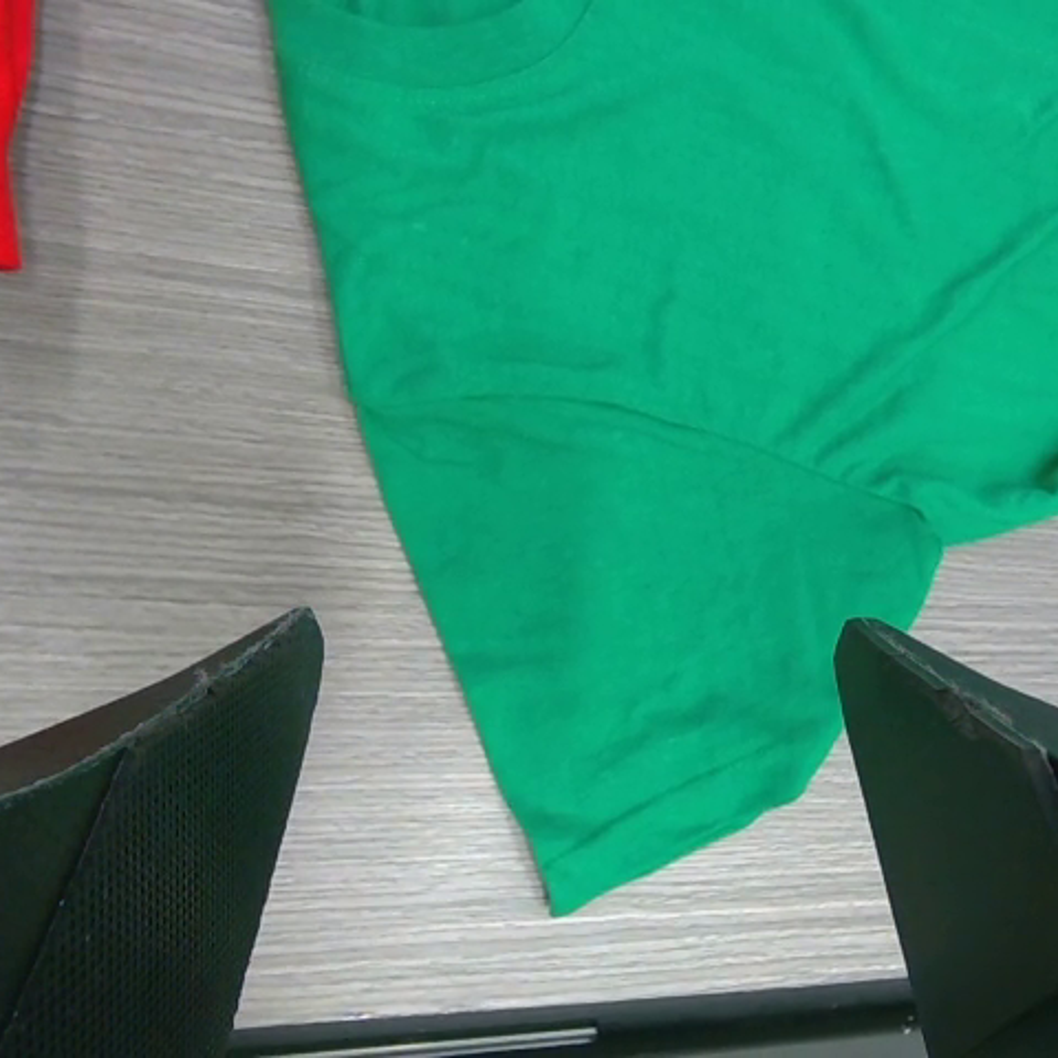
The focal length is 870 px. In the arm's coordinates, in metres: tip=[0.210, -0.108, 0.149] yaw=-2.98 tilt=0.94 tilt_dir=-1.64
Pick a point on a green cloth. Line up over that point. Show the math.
Green cloth: at (743, 303)
Where the gripper would land: (466, 603)
Gap right in the image ~ 0.097 m
Gap up in the image ~ 0.104 m
Image right, in the arm's axes = (cos(yaw), sin(yaw)) = (cos(-2.98), sin(-2.98)) = (-0.987, -0.161)
Image up, in the arm's axes = (-sin(yaw), cos(yaw)) = (0.161, -0.987)
Move = gap right * image right + gap up * image up = 0.097 * (-0.987, -0.161) + 0.104 * (0.161, -0.987) = (-0.079, -0.118) m
New position = tip + move = (0.210, -0.108) + (-0.079, -0.118) = (0.131, -0.226) m
Distance to move = sqrt((-0.079)**2 + (-0.118)**2) = 0.142 m
Lined up before the move (within 0.02 m)? 0.142 >= 0.02, so no
